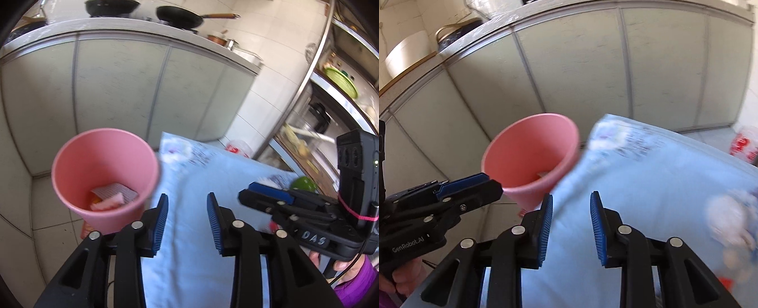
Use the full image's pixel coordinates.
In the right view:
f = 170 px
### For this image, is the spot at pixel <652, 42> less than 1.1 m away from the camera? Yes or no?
yes

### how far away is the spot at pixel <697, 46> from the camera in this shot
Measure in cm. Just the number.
46.5

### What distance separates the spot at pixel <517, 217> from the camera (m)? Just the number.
0.781

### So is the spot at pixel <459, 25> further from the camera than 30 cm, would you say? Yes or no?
yes

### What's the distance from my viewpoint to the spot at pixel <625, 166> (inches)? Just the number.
10.5

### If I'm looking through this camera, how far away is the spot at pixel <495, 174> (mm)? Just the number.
372

